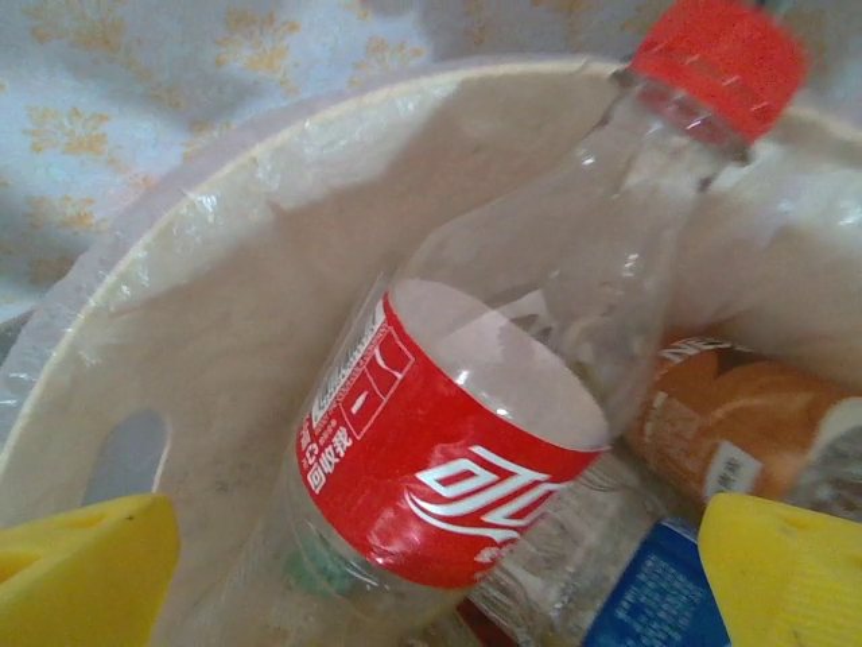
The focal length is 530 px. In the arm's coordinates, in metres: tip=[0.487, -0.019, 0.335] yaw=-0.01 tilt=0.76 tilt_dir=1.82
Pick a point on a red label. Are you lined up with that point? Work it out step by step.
Red label: at (426, 481)
Where the gripper would land, going straight down: (469, 505)
Gap right in the image ≈ -0.010 m
Gap up in the image ≈ 0.005 m
Image right, in the arm's axes = (cos(yaw), sin(yaw)) = (cos(-0.01), sin(-0.01)) = (1.000, -0.010)
Image up, in the arm's axes = (-sin(yaw), cos(yaw)) = (0.010, 1.000)
Move = gap right · image right + gap up · image up = -0.010 · (1.000, -0.010) + 0.005 · (0.010, 1.000) = (-0.010, 0.005) m
New position = tip + move = (0.487, -0.019) + (-0.010, 0.005) = (0.477, -0.014) m
Length of the move = √((-0.010)² + 0.005²) = 0.011 m
Lined up (within 0.02 m)? 0.011 < 0.02, so yes
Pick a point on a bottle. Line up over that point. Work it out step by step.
Bottle: at (465, 367)
Where the gripper would land, going straight down: (469, 505)
Gap right in the image ≈ 0.002 m
Gap up in the image ≈ 0.030 m
Image right, in the arm's axes = (cos(yaw), sin(yaw)) = (cos(-0.01), sin(-0.01)) = (1.000, -0.010)
Image up, in the arm's axes = (-sin(yaw), cos(yaw)) = (0.010, 1.000)
Move = gap right · image right + gap up · image up = 0.002 · (1.000, -0.010) + 0.030 · (0.010, 1.000) = (0.002, 0.030) m
New position = tip + move = (0.487, -0.019) + (0.002, 0.030) = (0.489, 0.011) m
Length of the move = √(0.002² + 0.030²) = 0.030 m
Lined up to begin with (within 0.02 m)? 0.030 ≥ 0.02, so no
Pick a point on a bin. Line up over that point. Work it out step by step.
Bin: at (159, 371)
Where the gripper would land, going straight down: (469, 505)
Gap right in the image ≈ -0.103 m
Gap up in the image ≈ 0.038 m
Image right, in the arm's axes = (cos(yaw), sin(yaw)) = (cos(-0.01), sin(-0.01)) = (1.000, -0.010)
Image up, in the arm's axes = (-sin(yaw), cos(yaw)) = (0.010, 1.000)
Move = gap right · image right + gap up · image up = -0.103 · (1.000, -0.010) + 0.038 · (0.010, 1.000) = (-0.103, 0.039) m
New position = tip + move = (0.487, -0.019) + (-0.103, 0.039) = (0.384, 0.020) m
Length of the move = √((-0.103)² + 0.039²) = 0.110 m
Lined up to begin with (within 0.02 m)? 0.110 ≥ 0.02, so no
